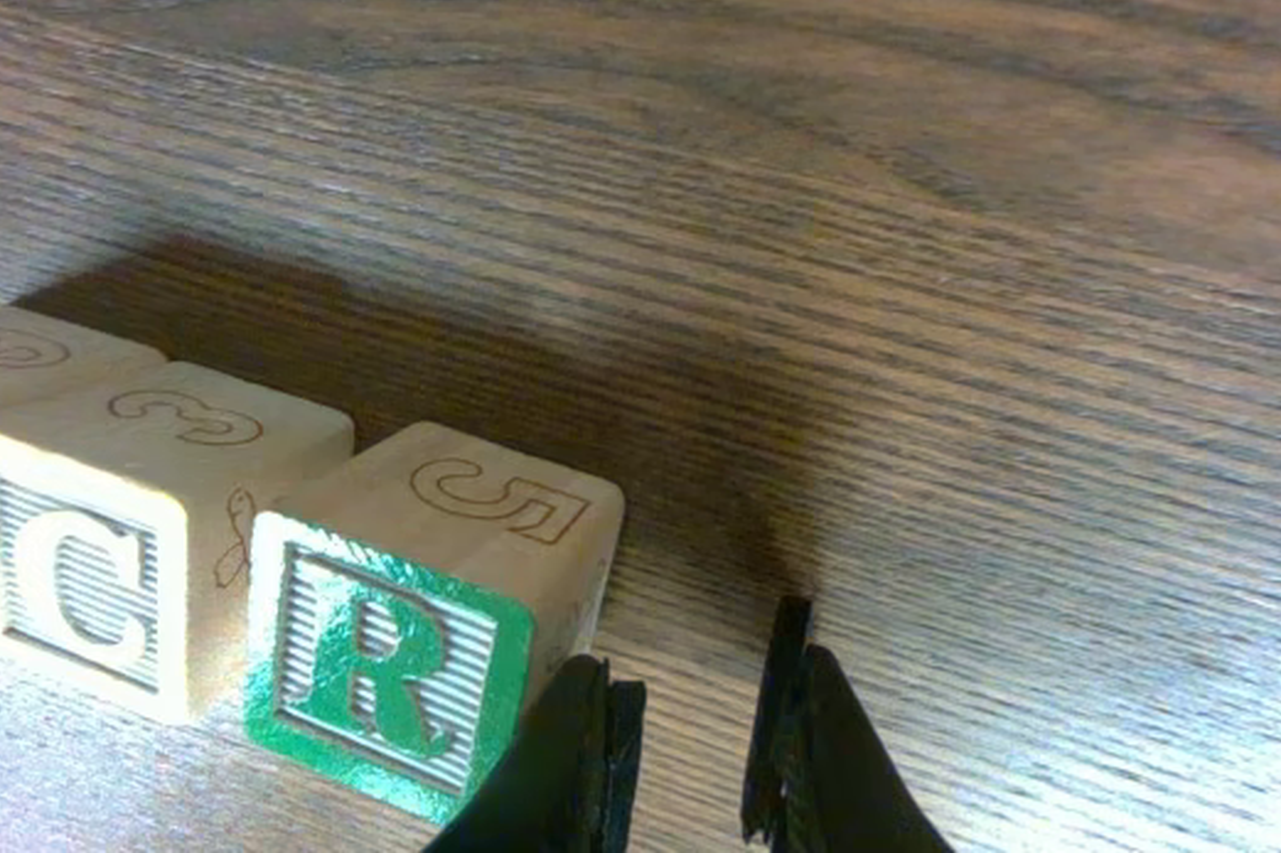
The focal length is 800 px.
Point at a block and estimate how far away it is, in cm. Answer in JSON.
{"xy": [124, 473], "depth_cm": 8.1}
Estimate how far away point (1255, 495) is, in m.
0.082
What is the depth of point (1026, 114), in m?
0.077
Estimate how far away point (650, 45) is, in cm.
8.4
